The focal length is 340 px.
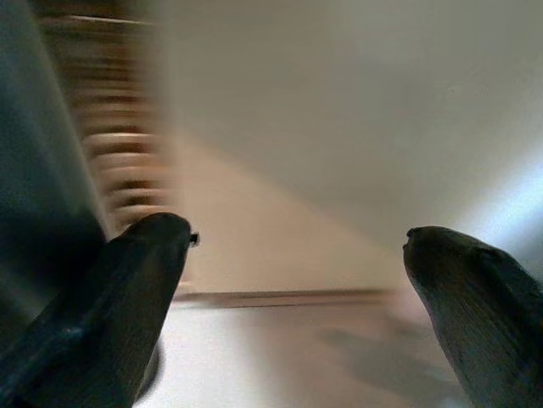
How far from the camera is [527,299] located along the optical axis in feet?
0.197

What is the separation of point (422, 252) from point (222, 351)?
2.671 feet

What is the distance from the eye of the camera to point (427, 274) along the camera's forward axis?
0.090 metres

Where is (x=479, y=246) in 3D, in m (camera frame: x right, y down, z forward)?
(0.046, 0.011, 0.075)

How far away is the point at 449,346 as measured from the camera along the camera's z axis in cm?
8.1

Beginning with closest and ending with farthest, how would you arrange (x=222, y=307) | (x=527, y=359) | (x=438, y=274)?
(x=527, y=359)
(x=438, y=274)
(x=222, y=307)

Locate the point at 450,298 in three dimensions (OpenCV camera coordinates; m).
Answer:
(0.041, 0.023, 0.079)

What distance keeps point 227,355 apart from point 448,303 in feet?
2.686

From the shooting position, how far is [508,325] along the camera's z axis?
6.2cm

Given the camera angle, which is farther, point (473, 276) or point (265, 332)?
point (265, 332)

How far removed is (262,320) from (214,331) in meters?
0.122

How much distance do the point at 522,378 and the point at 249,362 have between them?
2.744 ft

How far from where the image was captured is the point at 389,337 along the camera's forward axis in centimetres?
84.0

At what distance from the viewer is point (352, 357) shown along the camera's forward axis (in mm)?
828

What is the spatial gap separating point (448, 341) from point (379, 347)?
0.849 metres

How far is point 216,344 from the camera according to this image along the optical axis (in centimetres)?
81.9

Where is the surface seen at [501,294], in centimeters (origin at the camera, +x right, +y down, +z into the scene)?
(4.2, 1.8, 6.3)

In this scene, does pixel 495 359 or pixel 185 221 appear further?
pixel 185 221

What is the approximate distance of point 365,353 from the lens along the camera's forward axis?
83.0 centimetres

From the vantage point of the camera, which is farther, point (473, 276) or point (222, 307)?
point (222, 307)

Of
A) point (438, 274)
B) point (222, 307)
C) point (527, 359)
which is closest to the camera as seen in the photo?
point (527, 359)

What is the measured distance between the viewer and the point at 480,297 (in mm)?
68
